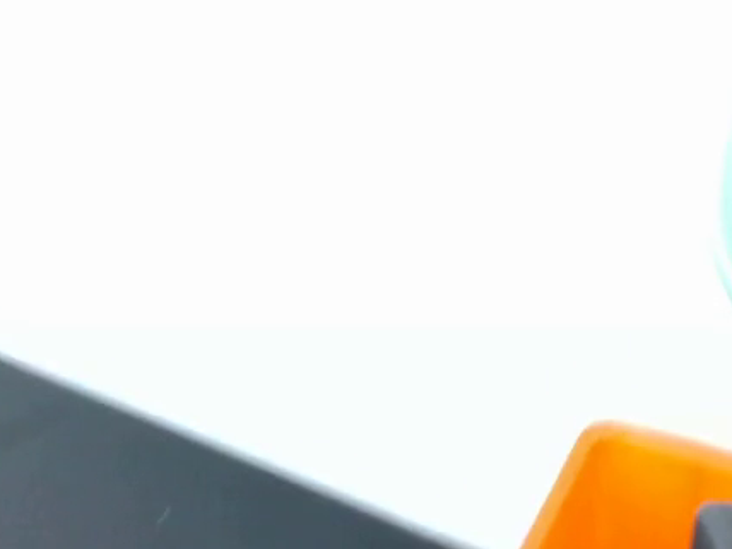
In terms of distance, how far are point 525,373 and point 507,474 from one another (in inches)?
2.48

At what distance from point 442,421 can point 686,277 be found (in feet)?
0.464

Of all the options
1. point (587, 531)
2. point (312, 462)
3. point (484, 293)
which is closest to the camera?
point (587, 531)

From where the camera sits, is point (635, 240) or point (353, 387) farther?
point (353, 387)

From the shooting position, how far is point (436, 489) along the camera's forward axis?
48.4 cm

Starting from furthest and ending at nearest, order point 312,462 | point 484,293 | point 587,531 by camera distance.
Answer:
1. point 312,462
2. point 484,293
3. point 587,531

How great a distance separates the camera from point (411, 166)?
1.291 feet

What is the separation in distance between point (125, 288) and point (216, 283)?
0.200ft

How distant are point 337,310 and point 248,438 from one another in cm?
11.0

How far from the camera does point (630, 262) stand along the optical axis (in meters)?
0.365

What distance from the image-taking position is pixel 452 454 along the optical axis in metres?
0.466

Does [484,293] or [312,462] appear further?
[312,462]

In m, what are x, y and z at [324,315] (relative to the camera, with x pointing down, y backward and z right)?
(0.018, -0.456, -0.018)

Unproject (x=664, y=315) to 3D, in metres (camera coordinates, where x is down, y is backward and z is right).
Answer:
(0.015, -0.370, 0.107)

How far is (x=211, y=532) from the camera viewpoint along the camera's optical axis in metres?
0.474

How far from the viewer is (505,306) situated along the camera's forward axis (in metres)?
0.402

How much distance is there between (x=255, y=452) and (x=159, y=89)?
0.614ft

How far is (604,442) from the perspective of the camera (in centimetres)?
32.6

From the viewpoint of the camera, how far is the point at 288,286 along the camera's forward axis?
457mm

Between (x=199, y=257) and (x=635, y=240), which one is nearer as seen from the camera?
(x=635, y=240)

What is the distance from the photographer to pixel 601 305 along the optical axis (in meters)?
0.379

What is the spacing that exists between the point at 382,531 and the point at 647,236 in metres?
0.192

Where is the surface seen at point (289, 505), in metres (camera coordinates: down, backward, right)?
(0.108, -0.484, -0.035)
